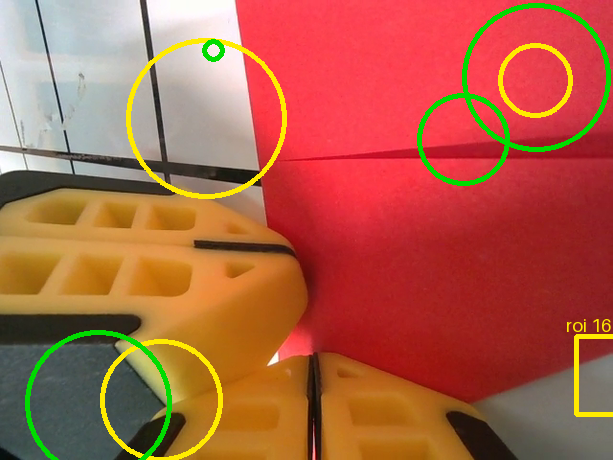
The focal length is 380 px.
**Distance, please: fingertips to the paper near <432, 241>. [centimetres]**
That's about 4.8 cm.

